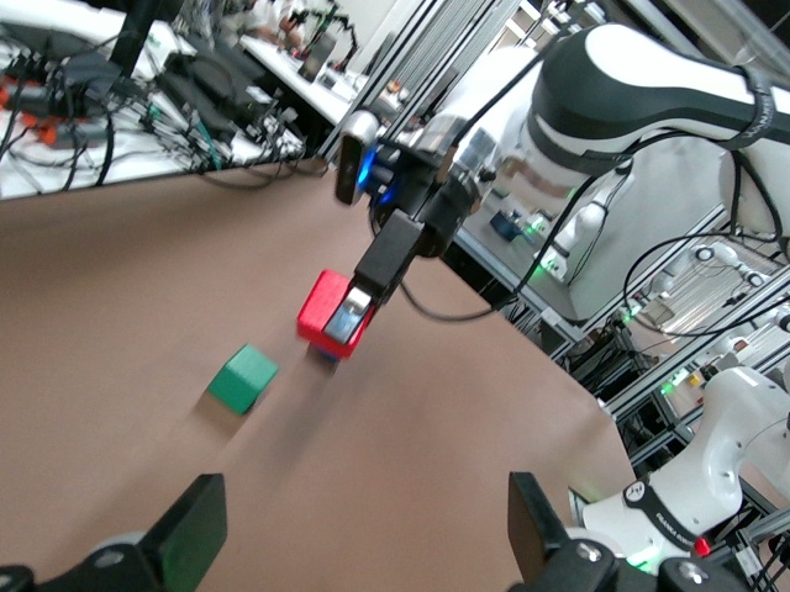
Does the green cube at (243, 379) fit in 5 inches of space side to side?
yes
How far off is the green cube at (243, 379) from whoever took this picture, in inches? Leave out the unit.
20.6
